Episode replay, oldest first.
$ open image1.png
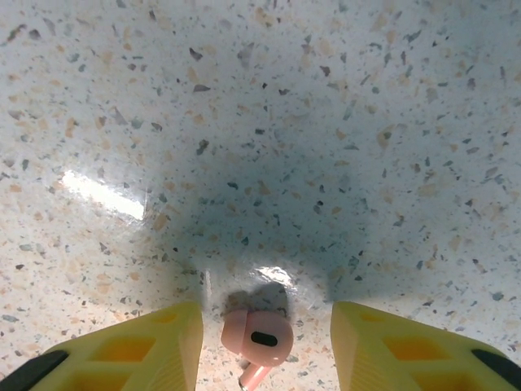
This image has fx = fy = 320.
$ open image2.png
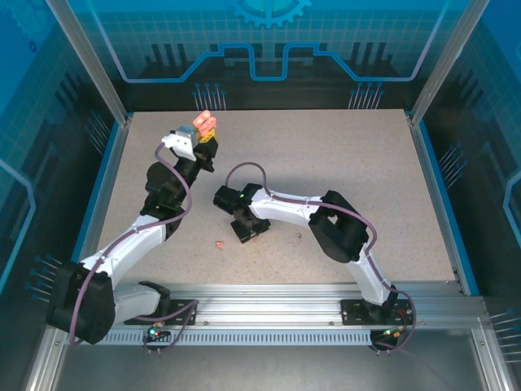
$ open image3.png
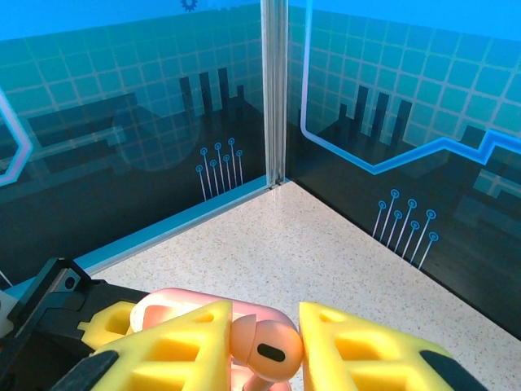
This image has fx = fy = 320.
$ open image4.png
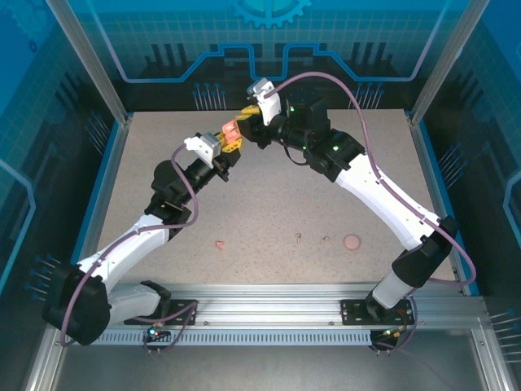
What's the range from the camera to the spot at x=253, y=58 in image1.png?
The depth is 7.4 cm.

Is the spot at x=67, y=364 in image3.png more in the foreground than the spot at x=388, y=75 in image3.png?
yes

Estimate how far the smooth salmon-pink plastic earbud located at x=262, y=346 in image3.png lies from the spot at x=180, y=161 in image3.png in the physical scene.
Around 66.2 cm.

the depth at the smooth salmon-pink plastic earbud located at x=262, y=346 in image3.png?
Maybe 8.2 cm.

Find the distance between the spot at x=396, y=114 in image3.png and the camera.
53.3 cm, roughly.

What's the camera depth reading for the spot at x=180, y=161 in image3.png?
Looks like 70.8 cm.

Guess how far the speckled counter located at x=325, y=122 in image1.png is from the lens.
About 8.0 cm from the camera.

